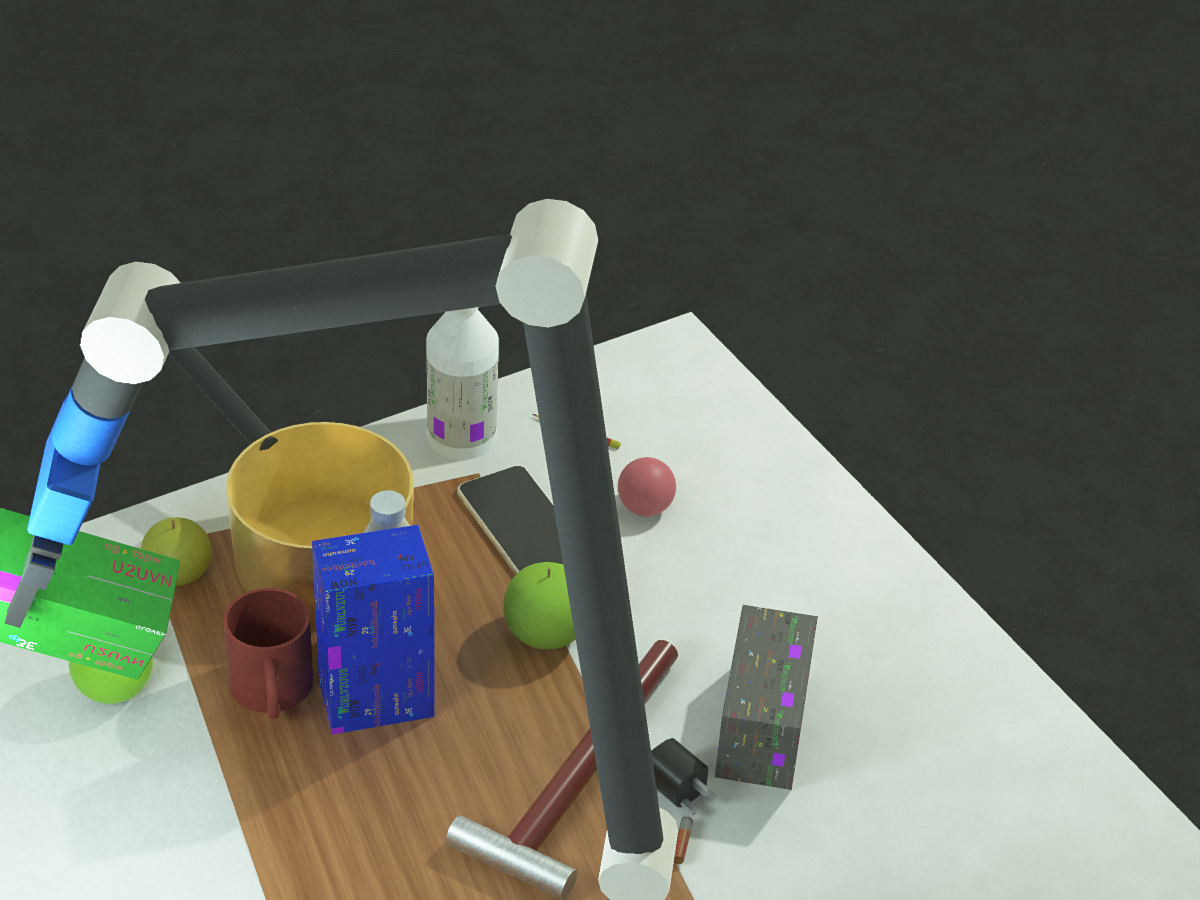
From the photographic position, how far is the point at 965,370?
12.480ft

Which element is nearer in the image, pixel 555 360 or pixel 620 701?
pixel 555 360

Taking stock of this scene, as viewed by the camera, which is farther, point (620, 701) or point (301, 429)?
point (301, 429)

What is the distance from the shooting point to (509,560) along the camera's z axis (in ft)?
7.223

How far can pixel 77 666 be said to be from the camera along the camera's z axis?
2023 mm

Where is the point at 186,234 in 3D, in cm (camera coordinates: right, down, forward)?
(-70.1, -36.6, 398.3)

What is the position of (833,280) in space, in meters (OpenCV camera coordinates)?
(0.395, -0.286, 3.967)

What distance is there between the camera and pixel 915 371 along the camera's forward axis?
3.796 metres

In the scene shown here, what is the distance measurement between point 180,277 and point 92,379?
242.7cm

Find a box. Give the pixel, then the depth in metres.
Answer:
[375, 628], 1.968 metres

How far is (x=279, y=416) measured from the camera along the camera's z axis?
3.645m

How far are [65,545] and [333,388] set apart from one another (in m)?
2.050

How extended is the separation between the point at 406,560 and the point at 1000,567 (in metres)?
1.689

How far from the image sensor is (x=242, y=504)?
2.192 m

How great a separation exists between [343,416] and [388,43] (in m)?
1.080

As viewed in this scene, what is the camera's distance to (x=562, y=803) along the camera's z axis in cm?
197.0

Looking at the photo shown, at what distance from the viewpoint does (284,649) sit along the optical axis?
2010mm

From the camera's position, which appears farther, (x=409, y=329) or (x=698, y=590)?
(x=409, y=329)

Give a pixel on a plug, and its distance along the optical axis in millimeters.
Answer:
(680,775), 1976 millimeters
